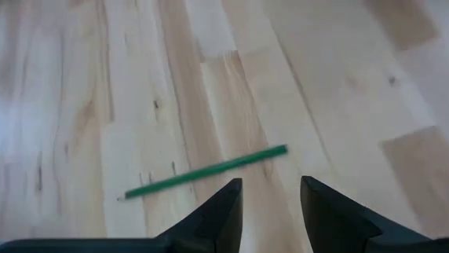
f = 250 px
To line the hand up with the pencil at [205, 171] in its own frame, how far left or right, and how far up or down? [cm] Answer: 5.0 cm to the left and 5.2 cm down
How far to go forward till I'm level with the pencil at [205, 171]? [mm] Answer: 121 mm
